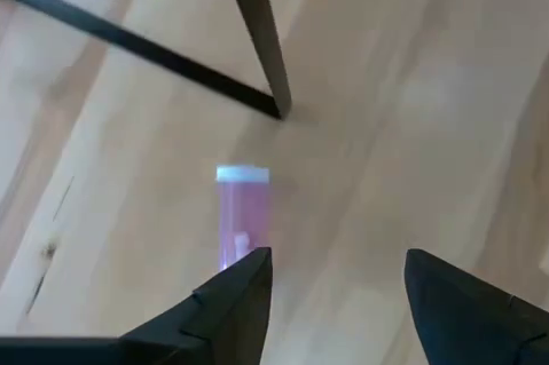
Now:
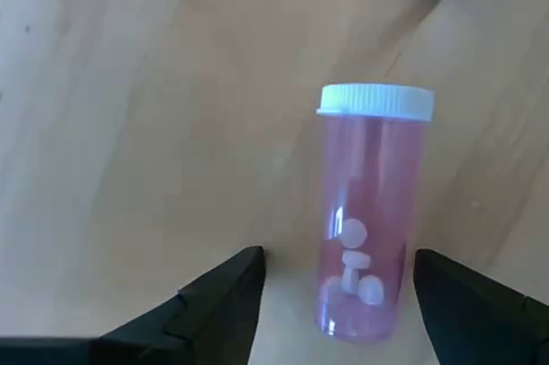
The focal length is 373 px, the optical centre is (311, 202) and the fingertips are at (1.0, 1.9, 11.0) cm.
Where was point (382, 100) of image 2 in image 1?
[245, 173]
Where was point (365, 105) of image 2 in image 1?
[237, 176]
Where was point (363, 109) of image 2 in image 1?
[236, 178]
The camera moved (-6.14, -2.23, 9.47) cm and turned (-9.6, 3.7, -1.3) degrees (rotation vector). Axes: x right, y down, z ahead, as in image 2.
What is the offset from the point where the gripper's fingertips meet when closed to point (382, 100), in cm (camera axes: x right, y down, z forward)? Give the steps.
Match in image 1: (245, 173)
Lens distortion: small
Without the rotation = (245, 173) rotated by (9.6, -3.7, 1.3) degrees = (219, 106)
Parallax in x = 219 - 382 = -163 px
Pixels from centre = 219 - 311 = -92 px
Depth = (focal length * move right - pixels from centre * move ahead) / parallax = (373 * (-6.14) - (-92) * 9.47) / (-163) = (-2290.22 - (-871.24)) / (-163) = -1418.98 / (-163) = 8.7 cm
Right of the camera = (x - centre x) * depth / focal length = (382 - 311) * 8.7 / 373 = 1.7 cm
Down from the camera = (y - centre y) * depth / focal length = (100 - 202) * 8.7 / 373 = -2.4 cm
From the fingertips = (right, down, depth) - fingertips = (1.7, -2.4, 8.7) - (1.0, 1.9, 11.0) = (0.7, -4.3, -2.3) cm
Between the fingers? no
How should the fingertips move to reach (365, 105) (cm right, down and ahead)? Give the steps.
Match in image 1: (237, 176)
Lens distortion: small
Without the rotation = (237, 176) rotated by (9.6, -3.7, 1.3) degrees = (211, 109)
Parallax in x = 211 - 365 = -154 px
Pixels from centre = 211 - 311 = -100 px
Depth = (focal length * move right - pixels from centre * move ahead) / parallax = (373 * (-6.14) - (-100) * 9.47) / (-154) = (-2290.22 - (-947)) / (-154) = -1343.22 / (-154) = 8.7 cm
Right of the camera = (x - centre x) * depth / focal length = (365 - 311) * 8.7 / 373 = 1.3 cm
Down from the camera = (y - centre y) * depth / focal length = (105 - 202) * 8.7 / 373 = -2.3 cm
From the fingertips = (right, down, depth) - fingertips = (1.3, -2.3, 8.7) - (1.0, 1.9, 11.0) = (0.3, -4.2, -2.3) cm
Between the fingers? no
